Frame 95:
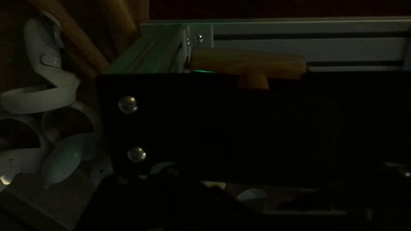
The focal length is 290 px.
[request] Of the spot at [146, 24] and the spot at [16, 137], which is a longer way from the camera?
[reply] The spot at [16, 137]
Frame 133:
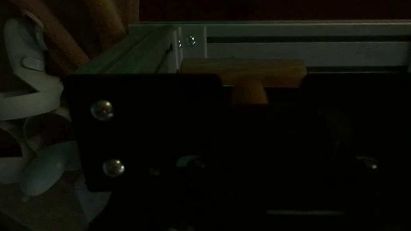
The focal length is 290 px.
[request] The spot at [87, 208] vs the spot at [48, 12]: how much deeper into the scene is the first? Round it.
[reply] ~3 inches
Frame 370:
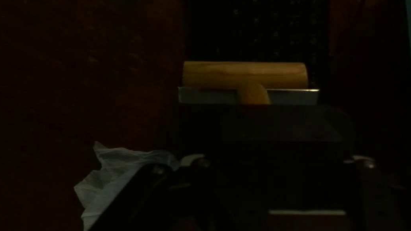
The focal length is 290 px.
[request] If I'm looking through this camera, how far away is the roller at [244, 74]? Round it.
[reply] ~8 inches
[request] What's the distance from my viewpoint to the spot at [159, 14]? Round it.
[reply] ~12 inches
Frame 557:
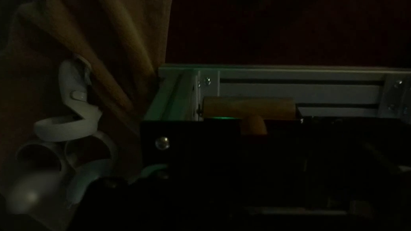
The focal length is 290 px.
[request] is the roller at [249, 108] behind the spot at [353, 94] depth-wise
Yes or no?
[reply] No
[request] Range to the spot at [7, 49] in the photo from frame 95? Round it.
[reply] ~17 inches
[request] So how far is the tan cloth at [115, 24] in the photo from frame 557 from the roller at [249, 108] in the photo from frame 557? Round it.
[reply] ~10 inches
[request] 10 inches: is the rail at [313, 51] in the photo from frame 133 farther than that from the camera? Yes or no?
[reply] Yes
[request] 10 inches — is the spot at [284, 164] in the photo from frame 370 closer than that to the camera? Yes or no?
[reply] Yes
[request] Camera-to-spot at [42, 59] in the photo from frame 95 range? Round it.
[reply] ~16 inches
